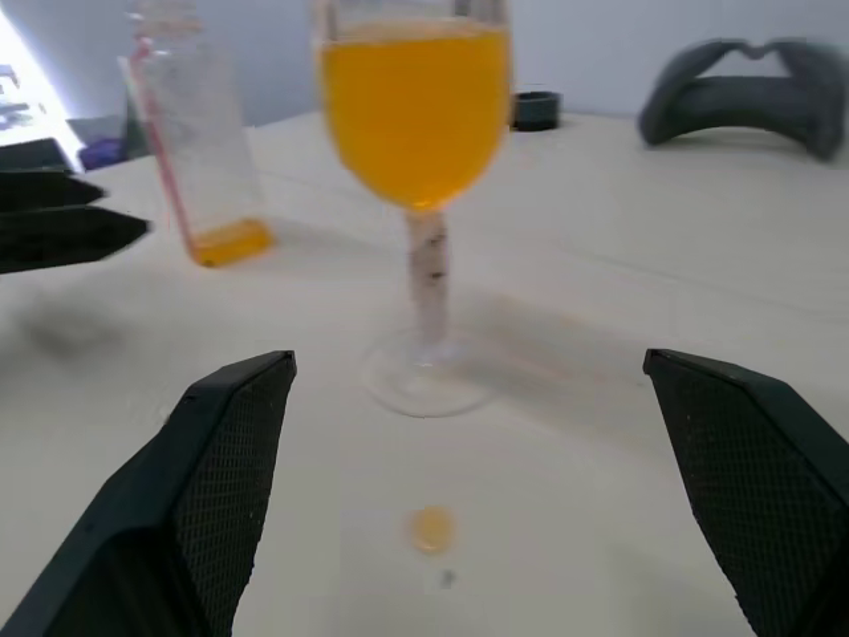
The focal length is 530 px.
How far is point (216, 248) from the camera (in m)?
0.365
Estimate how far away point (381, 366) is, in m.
0.251
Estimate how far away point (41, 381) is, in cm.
26.2
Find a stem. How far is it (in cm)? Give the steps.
Position in the image: (429, 235)
Edge pixels: (411, 288), (447, 286)
Size in the image = √((447 - 411)² + (288 - 286)²) = 36 px
Real size ≈ 1.5 cm
Depth = focal length × real size / size in the image = 530 × 1.5 / 36 = 22.1 cm
